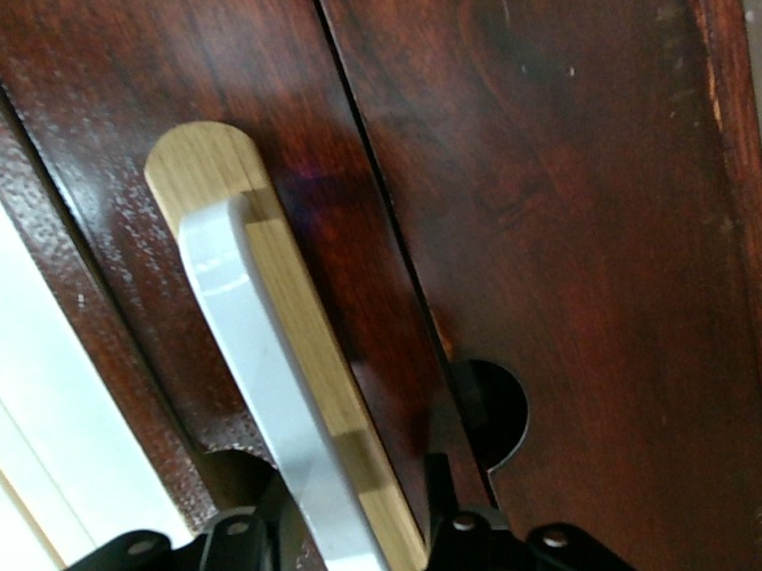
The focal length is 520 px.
### In pixel coordinates with the origin at the top-left and y increasing downward, which has the larger y value: the pale wood strip or the round notch?
the round notch

### Rotate the picture 270 degrees clockwise. Does the pale wood strip end up below or above the round notch?
below

### If you stood opposite the camera facing the lens, which side is the round notch on, right or left?
left

### With y growing downward, would a filter keeping objects whose y is greater than the y of the pale wood strip keep the round notch?
yes

